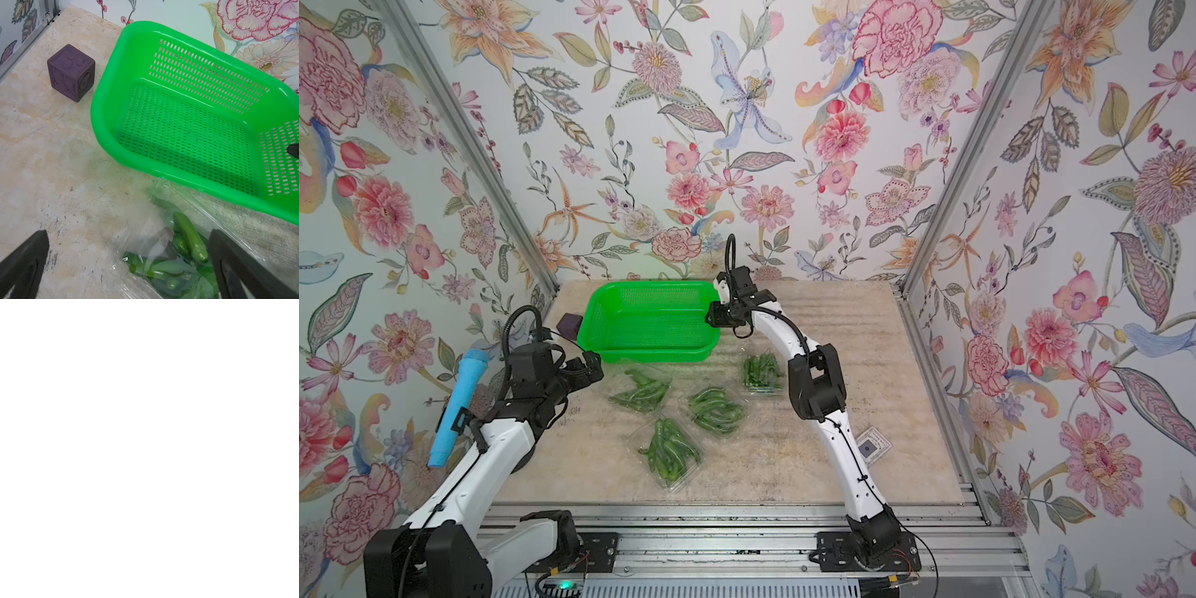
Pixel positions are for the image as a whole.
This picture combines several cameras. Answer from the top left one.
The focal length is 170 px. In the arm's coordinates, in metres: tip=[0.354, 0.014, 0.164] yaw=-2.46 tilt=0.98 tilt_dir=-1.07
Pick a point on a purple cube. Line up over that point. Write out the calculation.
Purple cube: pixel (71, 73)
Spot straight below the gripper: (99, 240)
Error right in the picture ≈ -0.068 m
Error up in the picture ≈ 0.221 m
Picture right, in the arm's axes = (cos(yaw), sin(yaw)) = (cos(-2.46), sin(-2.46)) = (-0.777, -0.630)
Picture up, in the arm's axes = (-sin(yaw), cos(yaw)) = (0.630, -0.777)
Move = error right × picture right + error up × picture up = -0.068 × (-0.777, -0.630) + 0.221 × (0.630, -0.777) = (0.192, -0.129) m
Goal = tip + move = (0.354, 0.014) + (0.192, -0.129) = (0.546, -0.115) m
Length of the move = √(0.192² + (-0.129)²) = 0.231 m
Lined up before moving (within 0.02 m)? 0.231 ≥ 0.02, so no
